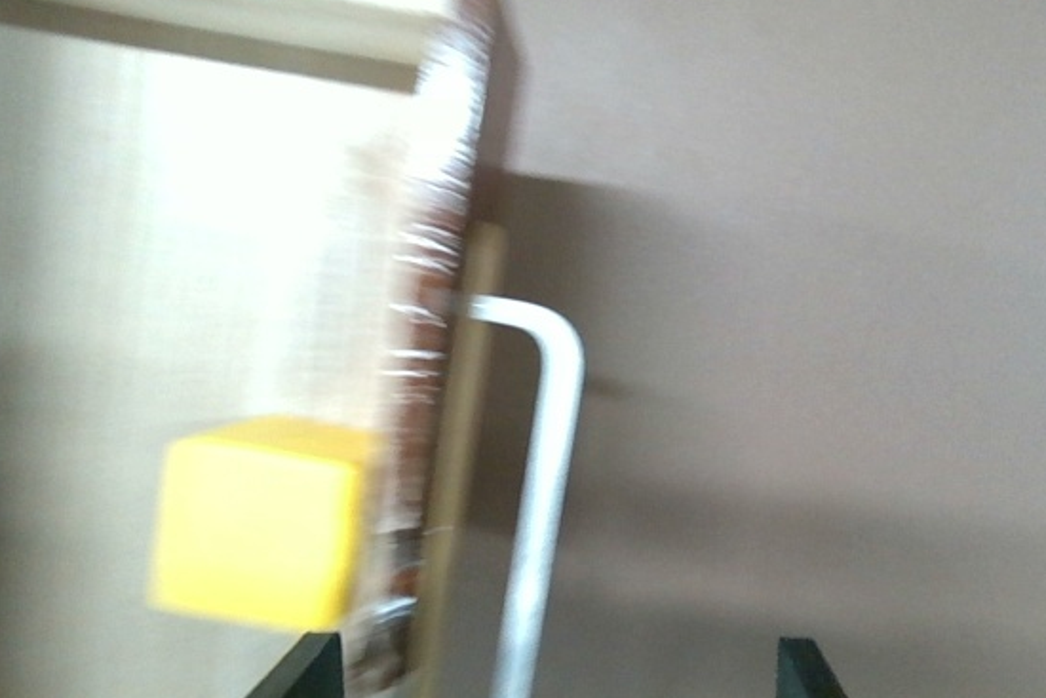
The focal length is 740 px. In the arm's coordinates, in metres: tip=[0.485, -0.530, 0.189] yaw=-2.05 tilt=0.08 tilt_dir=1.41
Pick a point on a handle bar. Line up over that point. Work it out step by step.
Handle bar: at (537, 537)
Going straight down, the gripper lands at: (617, 456)
Gap right in the image ≈ -0.018 m
Gap up in the image ≈ 0.002 m
Image right, in the arm's axes = (cos(yaw), sin(yaw)) = (cos(-2.05), sin(-2.05)) = (-0.461, -0.887)
Image up, in the arm's axes = (-sin(yaw), cos(yaw)) = (0.887, -0.461)
Move = gap right × image right + gap up × image up = -0.018 × (-0.461, -0.887) + 0.002 × (0.887, -0.461) = (0.010, 0.015) m
Goal = tip + move = (0.485, -0.530) + (0.010, 0.015) = (0.495, -0.515) m
Length of the move = √(0.010² + 0.015²) = 0.018 m
Lined up before moving (within 0.02 m)? 0.018 < 0.02, so yes
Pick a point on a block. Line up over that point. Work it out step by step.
Block: at (257, 518)
Going straight down, the gripper lands at: (617, 456)
Gap right in the image ≈ -0.089 m
Gap up in the image ≈ 0.020 m (measured parallel to the ground, though from here the point appears below the landing spot)
Image right, in the arm's axes = (cos(yaw), sin(yaw)) = (cos(-2.05), sin(-2.05)) = (-0.461, -0.887)
Image up, in the arm's axes = (-sin(yaw), cos(yaw)) = (0.887, -0.461)
Move = gap right × image right + gap up × image up = -0.089 × (-0.461, -0.887) + 0.020 × (0.887, -0.461) = (0.059, 0.070) m
Goal = tip + move = (0.485, -0.530) + (0.059, 0.070) = (0.544, -0.460) m
Length of the move = √(0.059² + 0.070²) = 0.092 m
Lined up before moving (within 0.02 m)? 0.092 ≥ 0.02, so no
